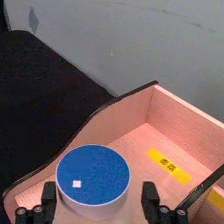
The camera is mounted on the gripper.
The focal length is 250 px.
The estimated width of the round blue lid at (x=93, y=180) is 4.6 centimeters.
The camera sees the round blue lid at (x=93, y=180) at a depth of 15.0 centimeters.
